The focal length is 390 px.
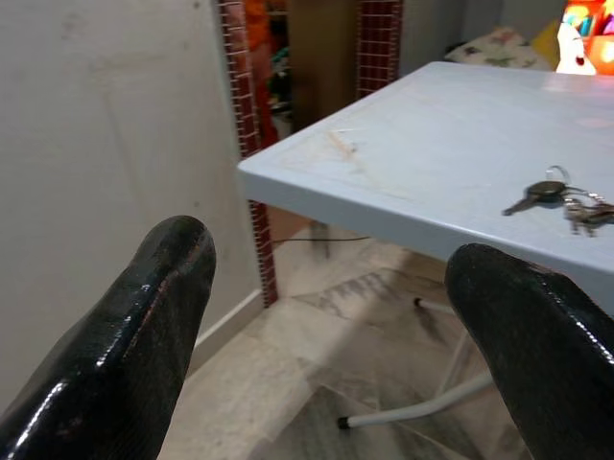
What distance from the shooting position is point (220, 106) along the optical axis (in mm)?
977

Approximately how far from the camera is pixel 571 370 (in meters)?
0.06

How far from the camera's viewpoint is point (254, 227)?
1151 millimetres

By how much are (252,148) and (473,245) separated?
99.6 centimetres

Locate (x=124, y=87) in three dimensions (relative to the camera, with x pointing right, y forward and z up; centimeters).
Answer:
(-38.2, 79.4, 28.8)

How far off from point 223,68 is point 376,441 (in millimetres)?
960

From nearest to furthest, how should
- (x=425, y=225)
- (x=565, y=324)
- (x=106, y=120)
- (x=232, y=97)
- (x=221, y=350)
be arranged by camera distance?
(x=565, y=324)
(x=425, y=225)
(x=106, y=120)
(x=232, y=97)
(x=221, y=350)

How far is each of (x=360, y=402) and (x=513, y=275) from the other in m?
1.02

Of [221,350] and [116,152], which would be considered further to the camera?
[221,350]

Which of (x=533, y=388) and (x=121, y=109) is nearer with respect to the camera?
(x=533, y=388)

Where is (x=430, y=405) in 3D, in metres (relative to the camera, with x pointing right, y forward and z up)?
(0.256, 0.831, -0.382)

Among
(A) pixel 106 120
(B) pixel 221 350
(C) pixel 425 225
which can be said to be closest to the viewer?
(C) pixel 425 225

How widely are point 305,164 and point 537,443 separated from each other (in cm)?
46.8

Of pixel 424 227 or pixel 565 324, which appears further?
pixel 424 227

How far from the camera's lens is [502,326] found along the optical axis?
8.1 centimetres

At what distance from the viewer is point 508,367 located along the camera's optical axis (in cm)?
8.1

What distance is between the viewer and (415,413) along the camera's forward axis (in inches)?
33.74

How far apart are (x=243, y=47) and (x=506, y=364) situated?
997mm

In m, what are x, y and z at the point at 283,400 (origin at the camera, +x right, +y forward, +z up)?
(-0.071, 1.010, -0.448)

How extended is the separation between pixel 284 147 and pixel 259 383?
730mm

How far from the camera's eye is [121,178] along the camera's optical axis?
0.83m

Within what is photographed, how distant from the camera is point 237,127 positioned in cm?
99.9

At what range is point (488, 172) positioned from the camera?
475mm
